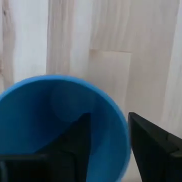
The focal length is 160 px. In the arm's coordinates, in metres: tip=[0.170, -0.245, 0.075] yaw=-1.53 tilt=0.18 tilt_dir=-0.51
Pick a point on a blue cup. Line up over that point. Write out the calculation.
Blue cup: pixel (53, 124)
Going straight down, the gripper lands at: (110, 121)
Gap right in the image ~ -0.049 m
Gap up in the image ~ -0.026 m
Image right, in the arm's axes = (cos(yaw), sin(yaw)) = (cos(-1.53), sin(-1.53)) = (0.041, -0.999)
Image up, in the arm's axes = (-sin(yaw), cos(yaw)) = (0.999, 0.041)
Move = gap right * image right + gap up * image up = -0.049 * (0.041, -0.999) + (-0.026) * (0.999, 0.041) = (-0.028, 0.048) m
New position = tip + move = (0.170, -0.245) + (-0.028, 0.048) = (0.142, -0.197) m
Length of the move = sqrt((-0.028)**2 + 0.048**2) = 0.056 m
Lined up already (within 0.02 m)? 0.056 >= 0.02, so no
